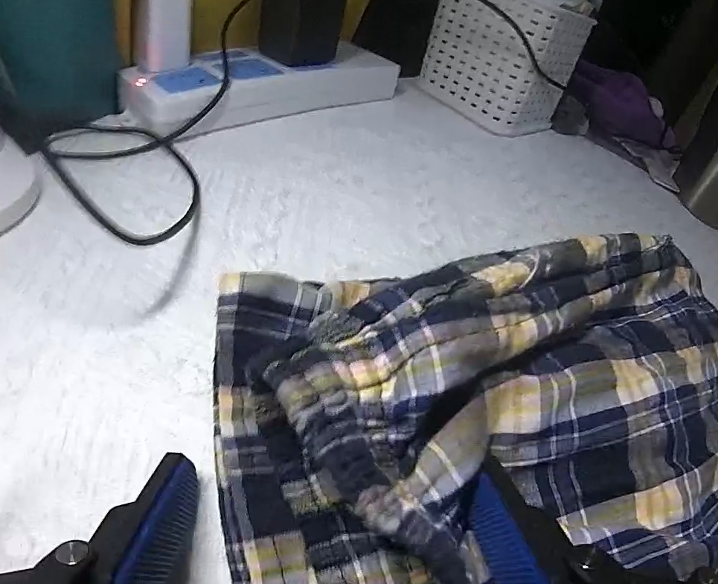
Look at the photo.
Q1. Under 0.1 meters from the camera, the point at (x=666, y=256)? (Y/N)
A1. N

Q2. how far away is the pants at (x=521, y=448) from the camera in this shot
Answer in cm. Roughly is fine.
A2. That's 12 centimeters.

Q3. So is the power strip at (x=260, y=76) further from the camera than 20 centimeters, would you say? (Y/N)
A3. Y

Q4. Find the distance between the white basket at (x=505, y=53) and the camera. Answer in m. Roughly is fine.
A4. Close to 0.28 meters.

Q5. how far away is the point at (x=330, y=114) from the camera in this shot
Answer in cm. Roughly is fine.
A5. Depth: 28 centimeters.

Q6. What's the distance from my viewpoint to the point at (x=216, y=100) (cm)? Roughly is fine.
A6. I'd estimate 22 centimeters.

